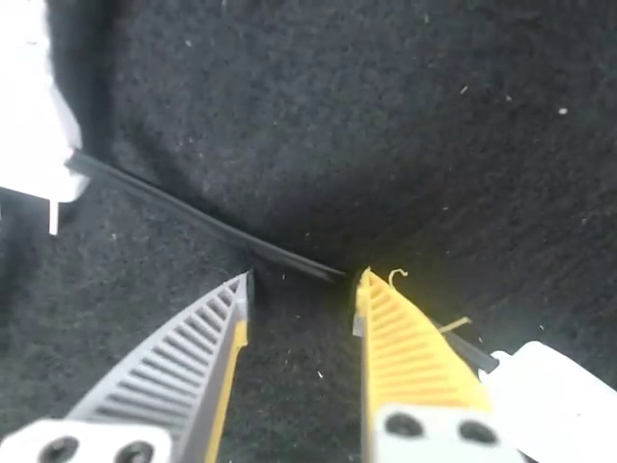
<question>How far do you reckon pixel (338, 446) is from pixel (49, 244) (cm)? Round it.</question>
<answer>Roughly 11 cm.</answer>
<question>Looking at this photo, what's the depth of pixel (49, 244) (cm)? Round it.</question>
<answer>That's 11 cm.</answer>
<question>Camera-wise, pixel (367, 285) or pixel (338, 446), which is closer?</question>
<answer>Looks like pixel (367, 285).</answer>
